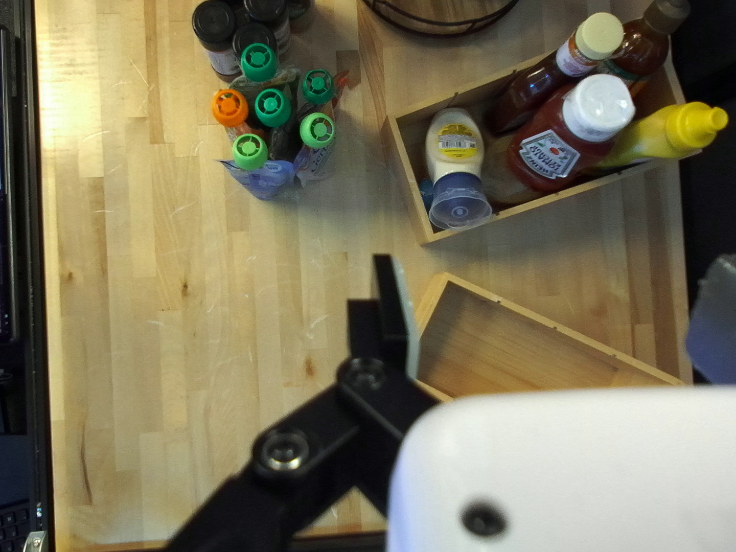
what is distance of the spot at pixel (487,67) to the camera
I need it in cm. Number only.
65.6
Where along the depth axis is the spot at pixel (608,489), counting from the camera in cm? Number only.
6.8
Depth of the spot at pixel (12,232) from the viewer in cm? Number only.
58.5
